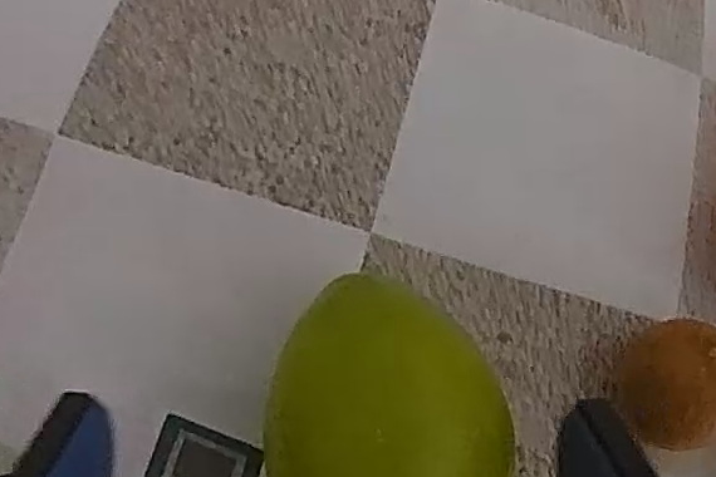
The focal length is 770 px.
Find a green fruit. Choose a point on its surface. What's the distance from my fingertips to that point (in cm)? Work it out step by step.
Where the fingertips would meet: at (325, 399), depth ≈ 13.1 cm
Green fruit: at (387, 416), depth ≈ 10.5 cm
Forward = object depth - fingertip depth = 10.5 - 13.1 = -2.6 cm
Right of the fingertips ≈ 0.9 cm
Down from the fingertips ≈ -0.4 cm
Straight-line distance = √(forward² + right² + down²) = √((-2.6)² + 0.9² + (-0.4)²) = 2.8 cm
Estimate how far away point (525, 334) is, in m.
0.144
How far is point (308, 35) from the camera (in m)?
0.161
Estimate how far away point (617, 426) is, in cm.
9.6
